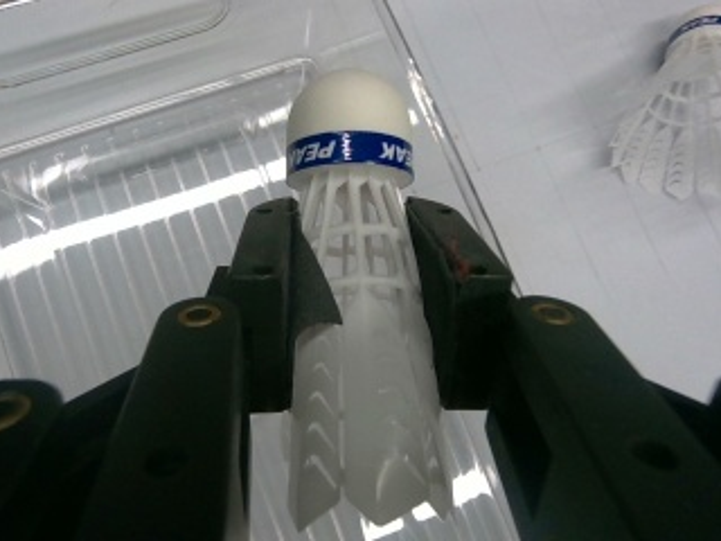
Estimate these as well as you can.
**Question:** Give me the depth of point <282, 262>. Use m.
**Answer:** 0.088 meters

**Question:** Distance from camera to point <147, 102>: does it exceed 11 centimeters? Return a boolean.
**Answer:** True

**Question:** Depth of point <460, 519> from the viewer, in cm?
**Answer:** 18.9 centimeters

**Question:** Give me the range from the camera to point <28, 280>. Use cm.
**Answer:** 17.7 centimeters

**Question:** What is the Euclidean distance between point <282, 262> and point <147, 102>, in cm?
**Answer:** 14.7 centimeters

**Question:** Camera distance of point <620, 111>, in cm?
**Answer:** 23.0 centimeters

